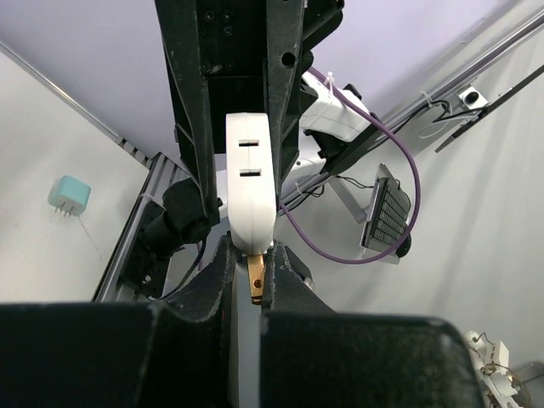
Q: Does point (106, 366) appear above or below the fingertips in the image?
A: Below
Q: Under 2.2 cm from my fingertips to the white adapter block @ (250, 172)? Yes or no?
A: No
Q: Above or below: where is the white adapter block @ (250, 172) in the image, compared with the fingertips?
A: Above
